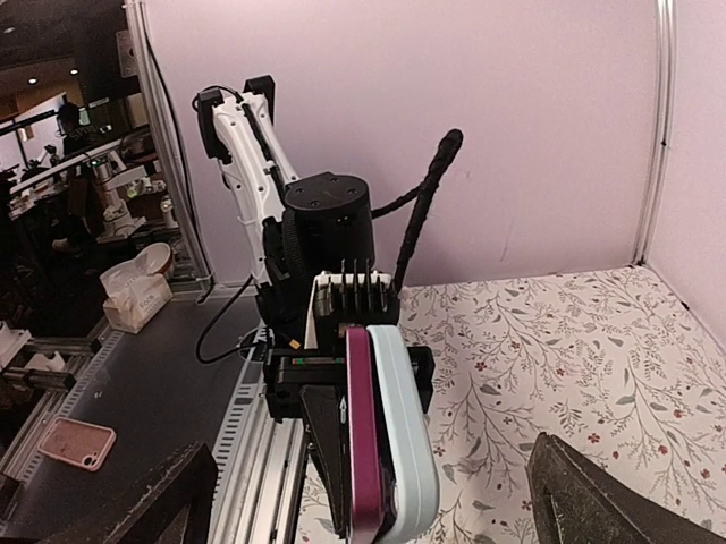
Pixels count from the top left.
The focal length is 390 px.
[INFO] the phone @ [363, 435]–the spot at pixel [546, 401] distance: 481 mm
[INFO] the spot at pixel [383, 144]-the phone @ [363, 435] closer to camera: The phone @ [363, 435]
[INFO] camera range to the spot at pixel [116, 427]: 508 mm
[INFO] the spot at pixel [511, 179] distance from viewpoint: 714 mm
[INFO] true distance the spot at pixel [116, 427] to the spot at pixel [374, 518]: 622 mm
